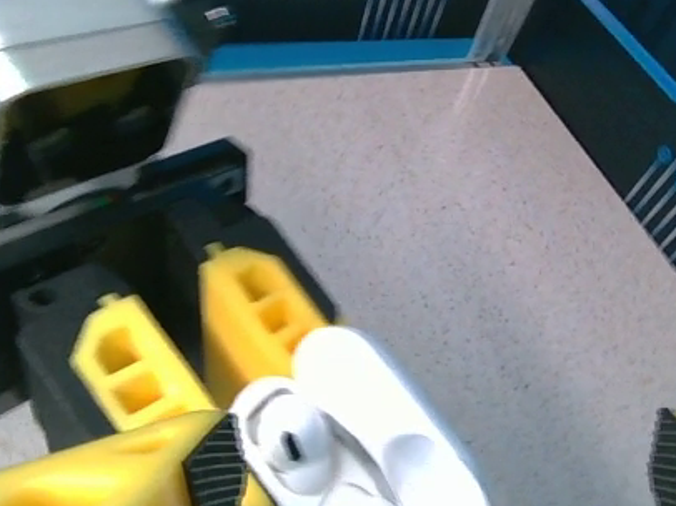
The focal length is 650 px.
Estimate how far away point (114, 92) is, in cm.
13.3
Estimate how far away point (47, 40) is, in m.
0.121
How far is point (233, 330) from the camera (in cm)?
17.2
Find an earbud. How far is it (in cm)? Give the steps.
Location: (292, 436)
Edge pixels: (265, 404), (329, 479)
Span in pixels = sqrt((329 - 265)**2 + (479 - 404)**2) = 99 px
Real span ~ 2.2 cm
Distance = focal length * real span / span in pixels = 650 * 2.2 / 99 = 14.4 cm
